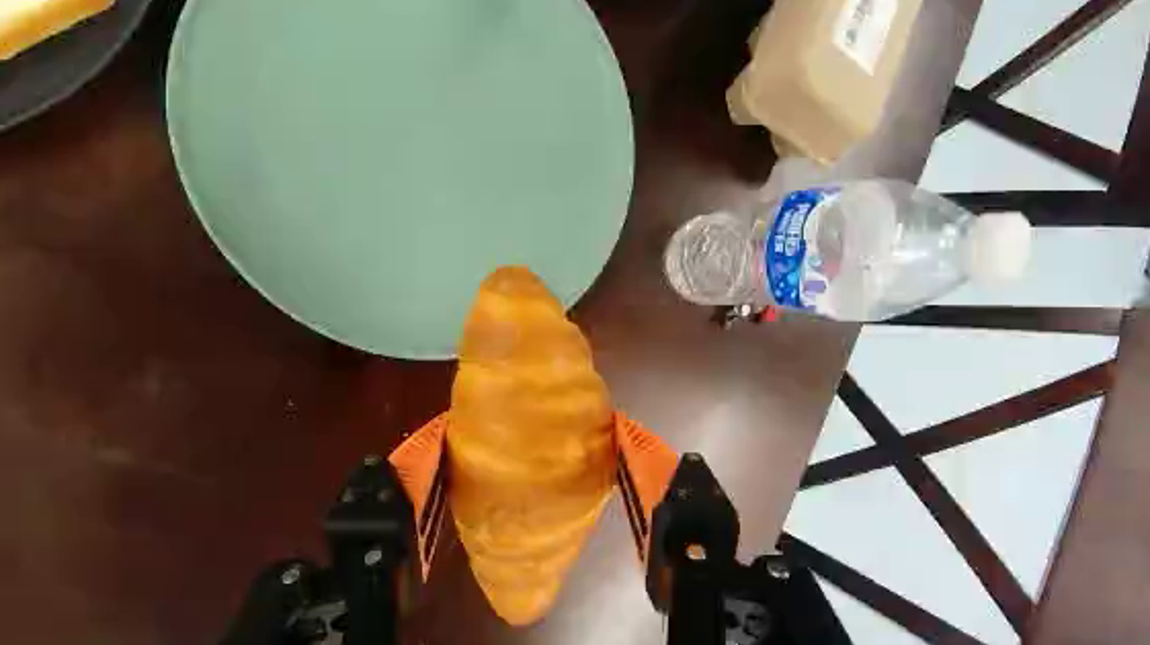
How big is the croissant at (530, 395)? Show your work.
Real size ~ 13.5 cm
Opposite edges: (530, 271), (530, 621)
Size in the image = 621 - 271 = 350 px
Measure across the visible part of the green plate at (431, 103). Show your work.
Real size ~ 25.4 cm
Opposite edges: (195, 206), (599, 30)
Size in the image = sqrt((599 - 195)**2 + (206 - 30)**2) = 441 px
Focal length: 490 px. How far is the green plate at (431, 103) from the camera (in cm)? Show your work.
Distance from the camera = focal length * real size / size in the image = 490 * 25.4 / 441 = 28.2 cm
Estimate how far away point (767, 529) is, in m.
0.401
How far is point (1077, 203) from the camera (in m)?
0.440
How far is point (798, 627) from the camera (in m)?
0.106
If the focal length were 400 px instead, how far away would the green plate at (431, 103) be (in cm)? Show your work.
Distance from the camera = focal length * real size / size in the image = 400 * 25.4 / 441 = 23.0 cm
